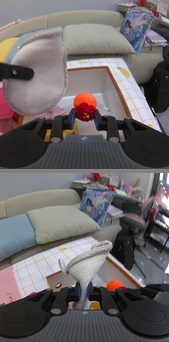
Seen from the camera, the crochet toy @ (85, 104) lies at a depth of 0.13 meters.
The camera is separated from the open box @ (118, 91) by 0.21 meters.
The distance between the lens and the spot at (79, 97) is 0.15 meters.
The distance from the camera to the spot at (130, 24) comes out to 0.59 meters.
